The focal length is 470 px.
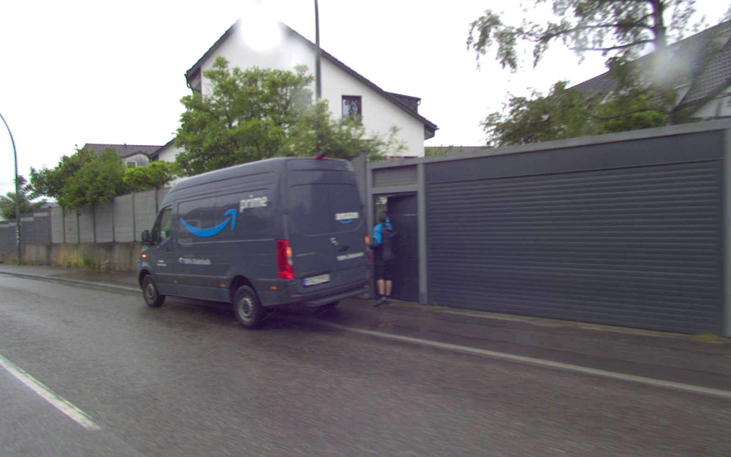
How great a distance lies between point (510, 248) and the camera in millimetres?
7748

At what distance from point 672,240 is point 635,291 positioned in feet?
2.73

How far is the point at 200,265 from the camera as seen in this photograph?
8.24 meters

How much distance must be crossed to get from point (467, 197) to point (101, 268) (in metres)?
16.6

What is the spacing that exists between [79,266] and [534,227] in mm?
19843

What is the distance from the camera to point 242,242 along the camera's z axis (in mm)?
7266

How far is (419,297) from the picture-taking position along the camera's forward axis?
889cm

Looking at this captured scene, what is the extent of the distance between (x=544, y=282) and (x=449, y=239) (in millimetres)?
1780

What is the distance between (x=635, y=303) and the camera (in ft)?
21.7

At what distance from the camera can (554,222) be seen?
7291 millimetres

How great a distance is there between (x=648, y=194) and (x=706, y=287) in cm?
135

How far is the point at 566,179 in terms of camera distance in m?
7.17

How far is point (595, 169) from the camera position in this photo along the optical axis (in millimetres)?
6884

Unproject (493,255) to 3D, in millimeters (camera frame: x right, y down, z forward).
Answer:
(2151, 445, 7923)

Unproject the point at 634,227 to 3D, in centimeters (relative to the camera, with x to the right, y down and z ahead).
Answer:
(375, -1, 661)

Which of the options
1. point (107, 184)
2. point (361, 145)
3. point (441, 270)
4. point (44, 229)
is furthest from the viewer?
point (44, 229)

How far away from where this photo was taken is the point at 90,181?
18363mm

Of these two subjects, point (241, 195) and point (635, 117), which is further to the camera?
point (635, 117)

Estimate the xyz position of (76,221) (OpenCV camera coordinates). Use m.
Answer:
(-13.16, -0.30, 20.79)

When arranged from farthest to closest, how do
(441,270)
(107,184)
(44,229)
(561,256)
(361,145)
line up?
(44,229), (107,184), (361,145), (441,270), (561,256)

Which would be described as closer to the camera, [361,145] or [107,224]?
[361,145]

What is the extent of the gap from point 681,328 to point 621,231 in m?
1.42
